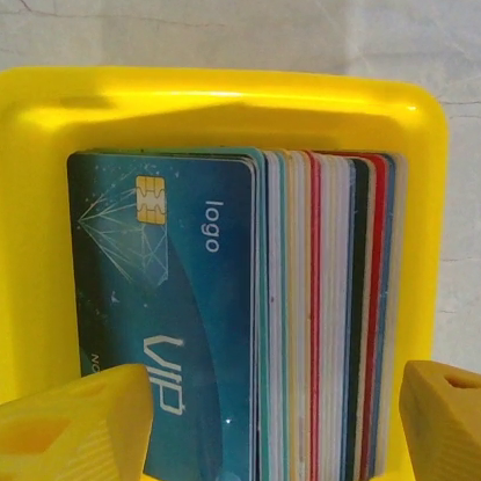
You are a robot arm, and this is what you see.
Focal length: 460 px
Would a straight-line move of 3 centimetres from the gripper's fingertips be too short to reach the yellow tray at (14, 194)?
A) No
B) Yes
B
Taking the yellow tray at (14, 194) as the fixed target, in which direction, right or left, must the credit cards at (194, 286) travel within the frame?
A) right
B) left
B
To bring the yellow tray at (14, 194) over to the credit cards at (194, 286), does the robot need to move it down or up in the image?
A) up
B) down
B
